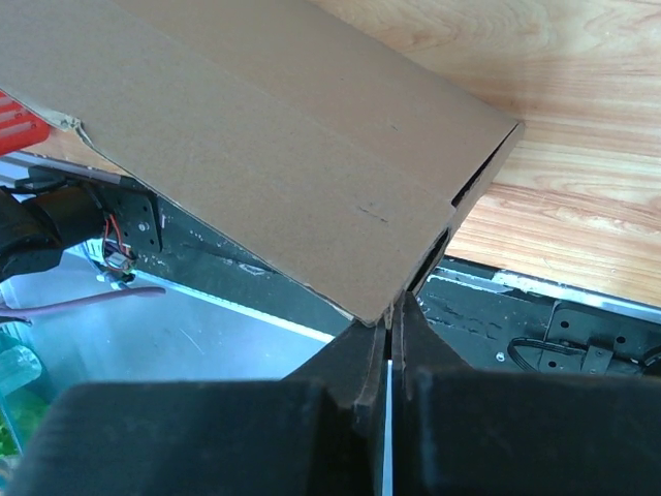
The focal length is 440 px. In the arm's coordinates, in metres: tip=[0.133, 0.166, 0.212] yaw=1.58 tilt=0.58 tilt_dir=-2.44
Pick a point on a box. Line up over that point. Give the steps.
Box: pixel (315, 145)
Going straight down, the gripper lands at: (493, 158)
Error right in the picture: about -0.033 m
Error up in the picture: about 0.044 m
Picture right, in the arm's axes = (cos(yaw), sin(yaw)) = (cos(1.58), sin(1.58)) = (-0.009, 1.000)
Picture up, in the arm's axes = (-sin(yaw), cos(yaw)) = (-1.000, -0.009)
Move = error right * picture right + error up * picture up = -0.033 * (-0.009, 1.000) + 0.044 * (-1.000, -0.009) = (-0.044, -0.033) m
New position = tip + move = (0.133, 0.166) + (-0.044, -0.033) = (0.089, 0.133) m
Distance to move = sqrt((-0.044)^2 + (-0.033)^2) = 0.055 m
Already lined up (within 0.02 m)? 0.055 >= 0.02, so no
